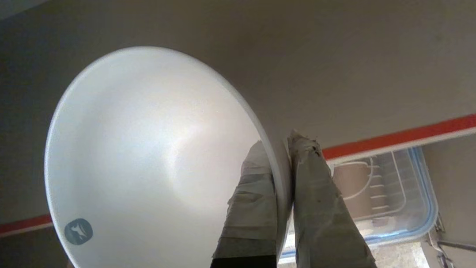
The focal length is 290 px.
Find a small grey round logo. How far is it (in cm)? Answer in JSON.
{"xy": [78, 231], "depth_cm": 14.5}
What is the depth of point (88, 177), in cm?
15.2
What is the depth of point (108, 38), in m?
0.318
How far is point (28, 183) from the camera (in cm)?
29.3
